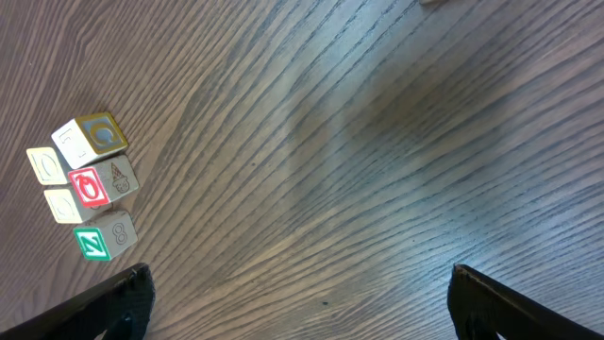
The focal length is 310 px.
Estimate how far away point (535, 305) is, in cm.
6.6
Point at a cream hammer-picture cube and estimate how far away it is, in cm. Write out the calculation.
Location: (89, 138)
Edge pixels: (78, 117), (98, 158)
Size in pixels = √((98 - 78)² + (158 - 117)²) = 46 px
Physical size ≈ 3.1 cm
Depth = focal length · physical size / size in pixels = 310 · 3.1 / 46 = 20.9 cm
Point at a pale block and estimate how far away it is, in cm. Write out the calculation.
Location: (106, 235)
Edge pixels: (97, 216), (116, 256)
Size in pixels = √((116 - 97)² + (256 - 216)²) = 44 px
Physical size ≈ 3.8 cm
Depth = focal length · physical size / size in pixels = 310 · 3.8 / 44 = 26.8 cm
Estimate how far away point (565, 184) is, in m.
0.162
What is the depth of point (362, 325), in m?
0.234
